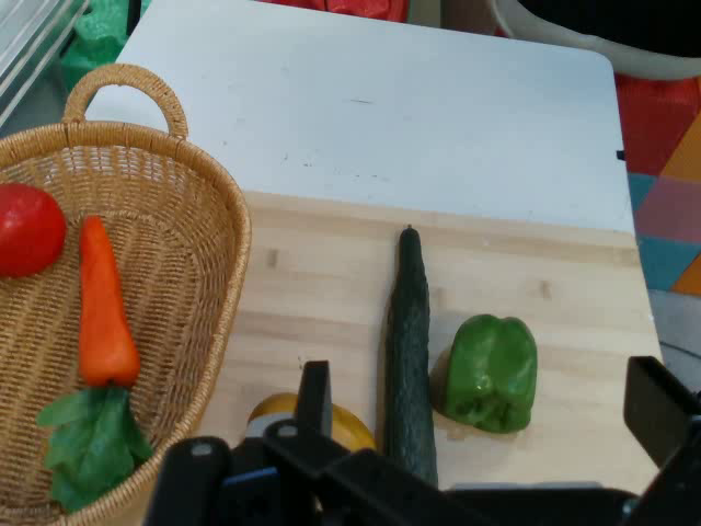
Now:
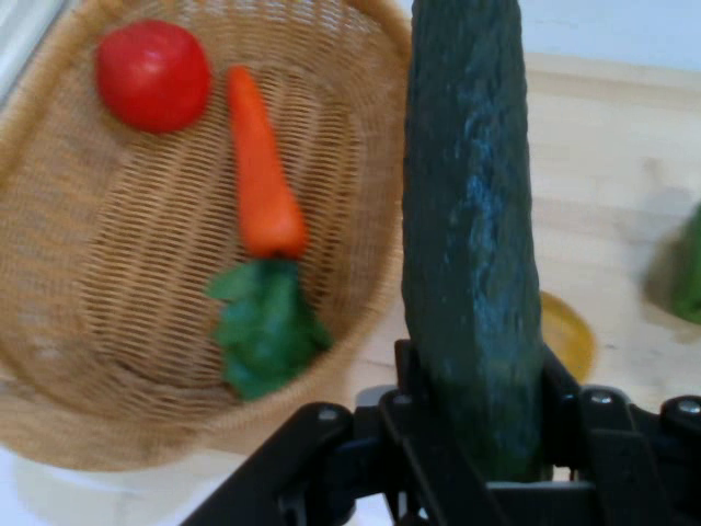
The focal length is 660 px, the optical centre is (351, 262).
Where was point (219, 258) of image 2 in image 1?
[60, 386]
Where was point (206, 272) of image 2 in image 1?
[48, 400]
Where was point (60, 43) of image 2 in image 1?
out of view
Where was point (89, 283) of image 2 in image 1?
out of view
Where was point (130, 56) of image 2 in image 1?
out of view
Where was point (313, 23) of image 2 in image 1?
[162, 181]
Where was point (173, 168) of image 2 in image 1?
[26, 307]
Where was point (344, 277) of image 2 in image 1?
[171, 399]
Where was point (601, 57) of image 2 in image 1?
[405, 207]
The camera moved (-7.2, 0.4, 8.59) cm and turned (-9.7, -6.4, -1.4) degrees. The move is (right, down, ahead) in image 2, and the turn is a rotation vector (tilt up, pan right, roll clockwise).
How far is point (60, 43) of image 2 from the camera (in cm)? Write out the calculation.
Same point in image 1: out of view, so can't triangulate
Depth by eye ≈ 46.5 cm
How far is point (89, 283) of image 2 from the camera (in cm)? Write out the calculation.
Same point in image 1: out of view, so can't triangulate
Depth by eye ≈ 43.8 cm
